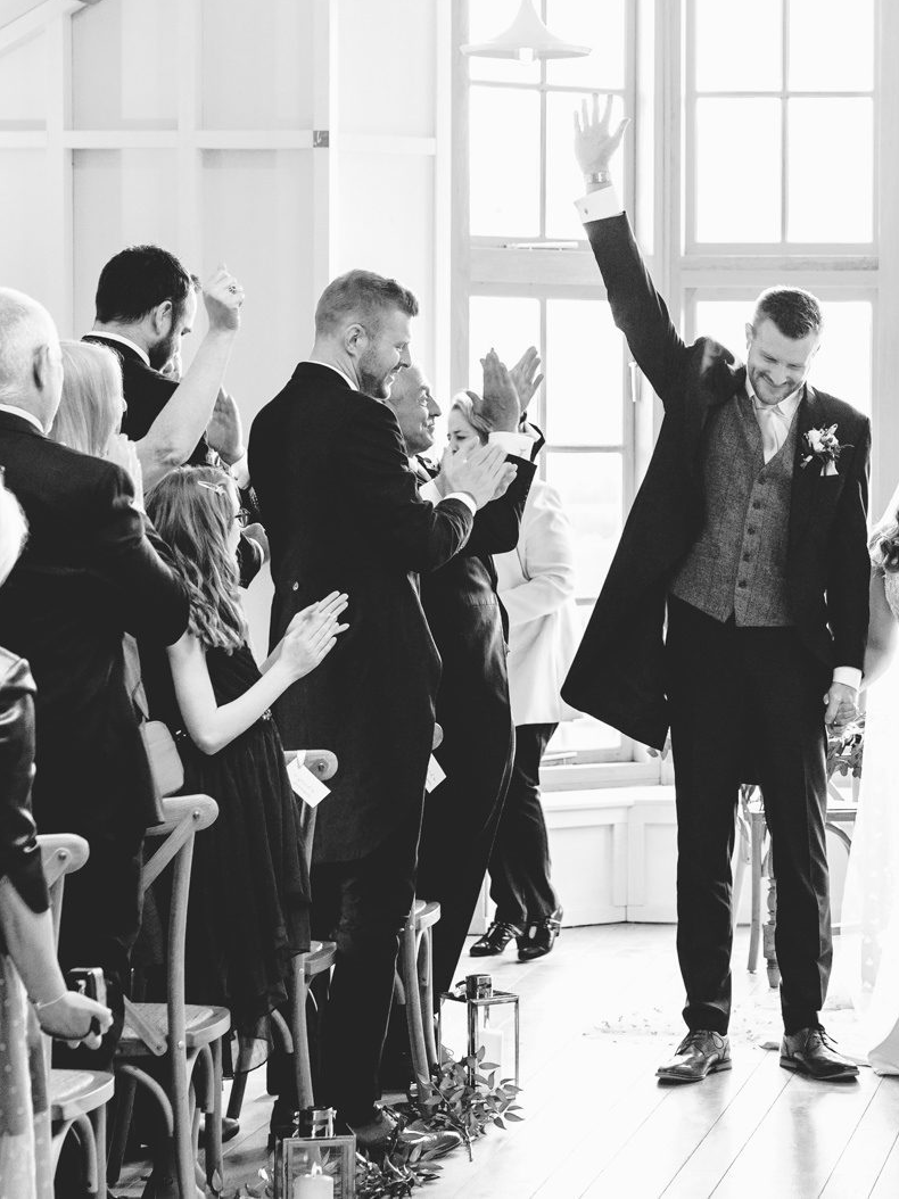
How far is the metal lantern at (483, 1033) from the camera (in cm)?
586.3
